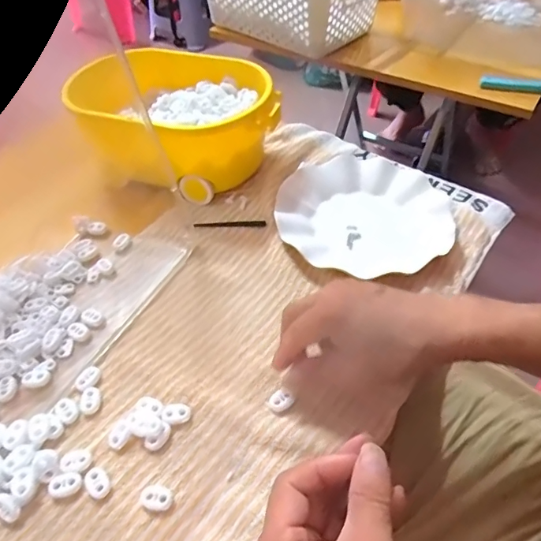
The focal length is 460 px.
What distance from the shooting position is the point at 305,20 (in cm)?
73.9

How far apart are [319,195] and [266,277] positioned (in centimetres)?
13.3

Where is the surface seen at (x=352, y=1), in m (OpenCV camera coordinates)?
(0.137, -0.452, 0.773)

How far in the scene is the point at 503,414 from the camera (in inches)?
15.12

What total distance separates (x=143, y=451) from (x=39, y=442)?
3.08 inches

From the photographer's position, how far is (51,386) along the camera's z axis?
384 millimetres

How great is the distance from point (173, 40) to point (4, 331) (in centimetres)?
201.4

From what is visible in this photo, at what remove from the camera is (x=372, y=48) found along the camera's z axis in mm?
894

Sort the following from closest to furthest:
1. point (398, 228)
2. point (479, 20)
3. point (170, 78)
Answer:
point (398, 228) → point (170, 78) → point (479, 20)

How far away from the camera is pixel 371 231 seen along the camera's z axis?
19.36 inches

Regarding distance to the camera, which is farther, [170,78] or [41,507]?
[170,78]

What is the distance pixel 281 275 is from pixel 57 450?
24.3 centimetres

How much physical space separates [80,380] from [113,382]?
27mm

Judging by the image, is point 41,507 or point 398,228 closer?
point 41,507

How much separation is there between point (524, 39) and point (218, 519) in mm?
1022

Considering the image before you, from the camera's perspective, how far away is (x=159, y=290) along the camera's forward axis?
0.451 m

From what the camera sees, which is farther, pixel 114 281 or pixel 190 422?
pixel 114 281

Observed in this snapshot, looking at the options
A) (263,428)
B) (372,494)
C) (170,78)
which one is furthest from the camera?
(170,78)

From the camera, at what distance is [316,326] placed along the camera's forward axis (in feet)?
1.065

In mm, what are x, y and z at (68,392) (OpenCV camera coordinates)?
(-167, 101, 380)

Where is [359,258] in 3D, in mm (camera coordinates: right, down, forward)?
(90, -12, 465)

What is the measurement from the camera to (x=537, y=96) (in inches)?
28.02

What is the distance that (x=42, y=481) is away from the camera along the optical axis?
1.088 feet
